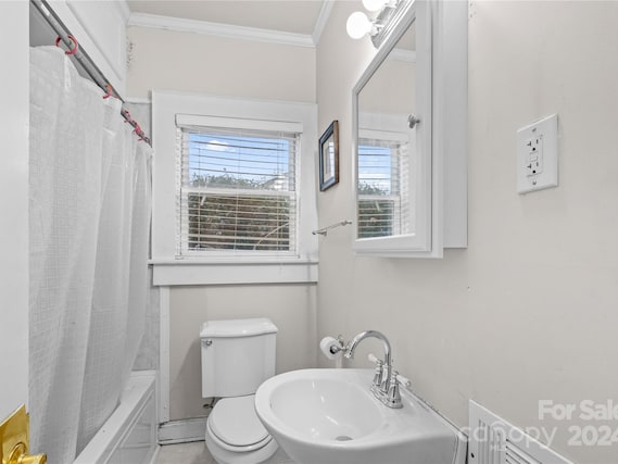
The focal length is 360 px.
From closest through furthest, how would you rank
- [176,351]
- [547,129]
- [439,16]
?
[547,129]
[439,16]
[176,351]

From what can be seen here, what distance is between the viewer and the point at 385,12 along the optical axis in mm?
1096

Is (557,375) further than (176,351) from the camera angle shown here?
No

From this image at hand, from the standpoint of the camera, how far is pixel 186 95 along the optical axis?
2.06 m

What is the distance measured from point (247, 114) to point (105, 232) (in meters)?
1.11

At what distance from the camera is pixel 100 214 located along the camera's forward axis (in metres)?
1.32

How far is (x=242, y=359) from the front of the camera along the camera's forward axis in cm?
185

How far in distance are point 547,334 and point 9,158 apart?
3.07 feet

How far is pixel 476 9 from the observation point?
82 centimetres

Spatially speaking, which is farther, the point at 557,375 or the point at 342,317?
the point at 342,317

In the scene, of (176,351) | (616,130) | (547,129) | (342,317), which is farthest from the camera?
(176,351)

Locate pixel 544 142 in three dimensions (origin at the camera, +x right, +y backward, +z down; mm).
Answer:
(413, -632, -156)

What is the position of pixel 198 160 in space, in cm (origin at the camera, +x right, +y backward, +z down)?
(-66, -211, -43)

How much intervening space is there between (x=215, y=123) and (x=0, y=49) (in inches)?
63.3

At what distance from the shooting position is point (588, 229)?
57 centimetres

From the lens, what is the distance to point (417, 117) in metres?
0.91

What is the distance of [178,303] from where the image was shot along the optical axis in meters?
2.04

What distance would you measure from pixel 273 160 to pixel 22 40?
1.64 m

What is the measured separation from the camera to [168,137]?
2.04 meters

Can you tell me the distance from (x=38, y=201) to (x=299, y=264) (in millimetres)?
1430

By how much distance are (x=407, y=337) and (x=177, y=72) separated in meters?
1.92

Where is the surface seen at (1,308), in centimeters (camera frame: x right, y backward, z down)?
(-46, -52, 11)

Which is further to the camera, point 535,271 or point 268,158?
point 268,158
